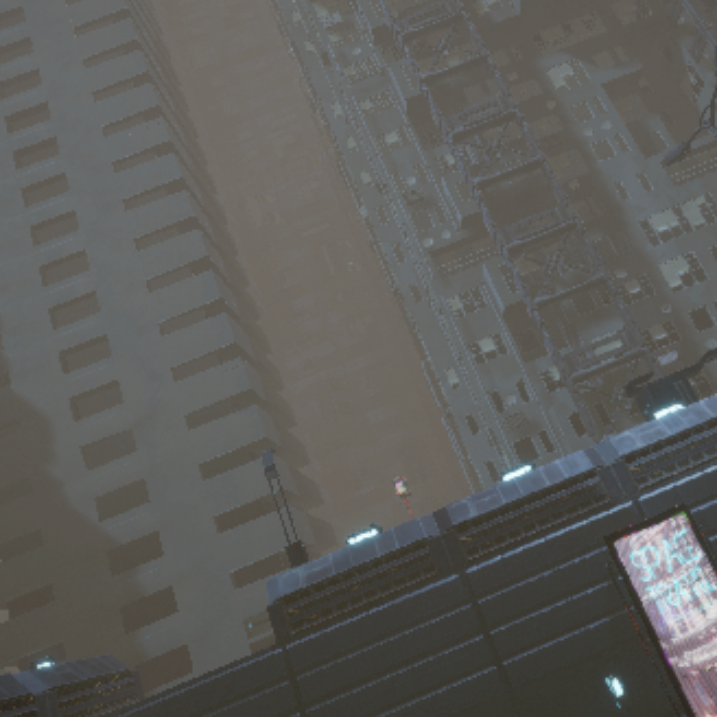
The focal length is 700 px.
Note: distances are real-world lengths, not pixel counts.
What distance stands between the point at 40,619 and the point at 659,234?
130 feet

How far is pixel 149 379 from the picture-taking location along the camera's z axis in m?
41.2

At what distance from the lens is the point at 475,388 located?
38865mm

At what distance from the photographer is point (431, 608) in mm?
21674

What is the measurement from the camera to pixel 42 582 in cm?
3850

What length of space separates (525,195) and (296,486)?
71.2 feet

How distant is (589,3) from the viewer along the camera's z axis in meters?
44.6

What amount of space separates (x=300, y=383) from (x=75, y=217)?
32878 millimetres

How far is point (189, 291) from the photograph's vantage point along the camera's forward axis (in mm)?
42543

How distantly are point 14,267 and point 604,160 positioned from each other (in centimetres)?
3674

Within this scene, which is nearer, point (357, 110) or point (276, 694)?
point (276, 694)

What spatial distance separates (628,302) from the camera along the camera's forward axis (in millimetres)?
38382

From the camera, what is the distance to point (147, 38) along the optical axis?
53968 millimetres

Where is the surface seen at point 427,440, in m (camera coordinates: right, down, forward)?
(7.14, 8.20, 70.13)

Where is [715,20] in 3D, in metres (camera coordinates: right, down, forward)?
(23.14, -21.82, 42.98)

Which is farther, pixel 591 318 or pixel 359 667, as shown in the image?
pixel 591 318

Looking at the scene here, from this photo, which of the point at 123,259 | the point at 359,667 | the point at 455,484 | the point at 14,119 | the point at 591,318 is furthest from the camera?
the point at 455,484

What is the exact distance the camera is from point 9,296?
4426cm

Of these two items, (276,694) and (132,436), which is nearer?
(276,694)

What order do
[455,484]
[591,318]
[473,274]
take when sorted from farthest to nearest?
1. [455,484]
2. [473,274]
3. [591,318]

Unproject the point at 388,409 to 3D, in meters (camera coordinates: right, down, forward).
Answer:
(3.27, 5.24, 72.03)

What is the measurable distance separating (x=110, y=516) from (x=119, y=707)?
622 inches

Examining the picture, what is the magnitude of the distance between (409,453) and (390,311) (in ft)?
48.3
